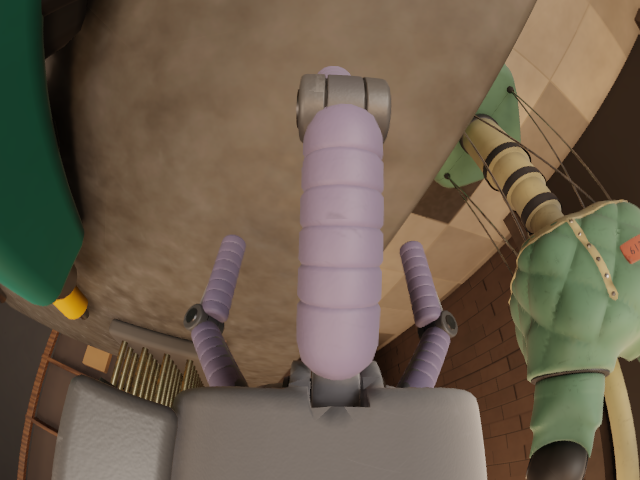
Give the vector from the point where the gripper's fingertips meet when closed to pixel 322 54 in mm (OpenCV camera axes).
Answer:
(-1, -129, 53)

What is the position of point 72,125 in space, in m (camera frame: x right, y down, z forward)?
(-0.286, -0.132, 0.205)

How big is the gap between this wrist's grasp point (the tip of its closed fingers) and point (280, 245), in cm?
23.1

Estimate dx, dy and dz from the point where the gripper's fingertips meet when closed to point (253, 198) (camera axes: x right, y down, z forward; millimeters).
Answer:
(-76, -28, 165)

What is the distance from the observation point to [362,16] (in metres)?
0.158

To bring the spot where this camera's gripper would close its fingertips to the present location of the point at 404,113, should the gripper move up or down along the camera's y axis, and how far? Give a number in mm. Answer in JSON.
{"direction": "up", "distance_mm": 95}

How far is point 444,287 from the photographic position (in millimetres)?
1998

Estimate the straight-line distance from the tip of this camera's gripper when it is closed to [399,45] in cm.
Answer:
15.6

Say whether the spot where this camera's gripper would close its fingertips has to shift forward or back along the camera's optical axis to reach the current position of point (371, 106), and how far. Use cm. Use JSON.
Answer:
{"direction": "back", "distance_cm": 8.8}

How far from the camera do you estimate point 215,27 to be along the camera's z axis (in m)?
0.161

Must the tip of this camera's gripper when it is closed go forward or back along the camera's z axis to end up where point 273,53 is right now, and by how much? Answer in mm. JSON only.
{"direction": "forward", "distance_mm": 52}

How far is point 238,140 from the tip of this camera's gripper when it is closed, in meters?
0.158

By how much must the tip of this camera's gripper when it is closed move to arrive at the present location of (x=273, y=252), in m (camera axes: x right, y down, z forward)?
(-0.065, 0.034, 0.234)

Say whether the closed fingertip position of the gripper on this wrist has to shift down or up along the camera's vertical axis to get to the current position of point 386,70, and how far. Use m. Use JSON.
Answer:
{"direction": "up", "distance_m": 0.121}

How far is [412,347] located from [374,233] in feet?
8.922

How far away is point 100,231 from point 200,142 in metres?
0.261

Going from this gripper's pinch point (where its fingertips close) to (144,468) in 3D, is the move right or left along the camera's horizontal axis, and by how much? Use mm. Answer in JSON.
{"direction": "left", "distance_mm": 32}

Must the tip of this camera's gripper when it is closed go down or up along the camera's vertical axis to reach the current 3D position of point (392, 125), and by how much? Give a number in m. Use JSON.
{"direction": "up", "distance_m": 0.087}

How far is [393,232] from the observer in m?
0.333

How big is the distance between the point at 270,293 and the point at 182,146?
277 millimetres
